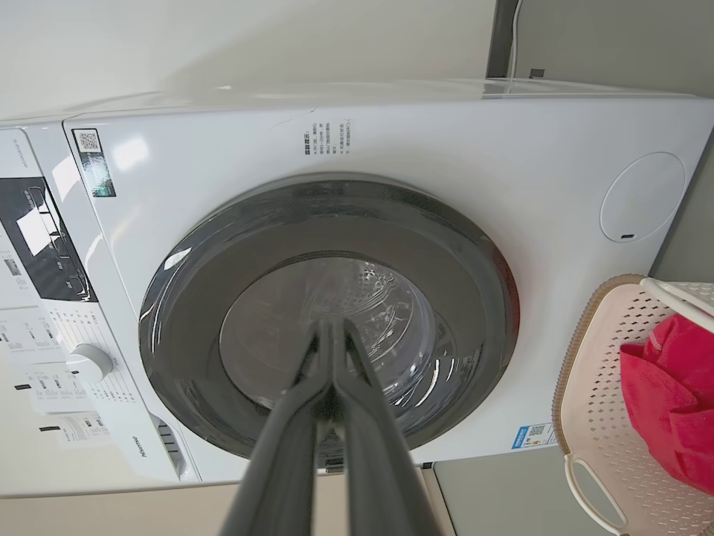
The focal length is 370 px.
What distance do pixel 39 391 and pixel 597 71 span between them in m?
1.38

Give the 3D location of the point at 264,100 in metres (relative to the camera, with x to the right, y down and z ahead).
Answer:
(-0.096, -0.173, 0.370)

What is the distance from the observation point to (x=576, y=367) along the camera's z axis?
1.633ft

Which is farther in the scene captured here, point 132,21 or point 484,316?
point 132,21

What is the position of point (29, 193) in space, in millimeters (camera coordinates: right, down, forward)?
(-333, -76, 336)

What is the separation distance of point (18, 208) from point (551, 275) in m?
0.62

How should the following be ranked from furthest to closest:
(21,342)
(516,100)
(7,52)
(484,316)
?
(21,342) → (7,52) → (484,316) → (516,100)

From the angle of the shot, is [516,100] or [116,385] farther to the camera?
[116,385]

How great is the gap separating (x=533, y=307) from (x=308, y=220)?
33.4 cm

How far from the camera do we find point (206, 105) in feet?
1.11

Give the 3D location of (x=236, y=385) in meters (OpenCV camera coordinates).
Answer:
(-0.169, 0.165, 0.498)

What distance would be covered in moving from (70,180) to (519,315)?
51.2 cm

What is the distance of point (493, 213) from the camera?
41.5 cm

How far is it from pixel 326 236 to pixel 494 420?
1.550 ft

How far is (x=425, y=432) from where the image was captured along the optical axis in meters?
0.57

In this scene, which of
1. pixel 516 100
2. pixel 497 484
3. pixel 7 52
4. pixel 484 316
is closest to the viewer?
pixel 516 100

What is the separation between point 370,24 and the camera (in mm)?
650

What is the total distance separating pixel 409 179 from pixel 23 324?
95.5 cm

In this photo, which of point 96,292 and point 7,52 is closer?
point 96,292

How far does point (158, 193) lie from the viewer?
0.35 meters

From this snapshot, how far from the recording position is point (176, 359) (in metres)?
0.43

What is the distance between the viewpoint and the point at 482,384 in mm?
521

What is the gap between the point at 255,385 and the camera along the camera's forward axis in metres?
0.52
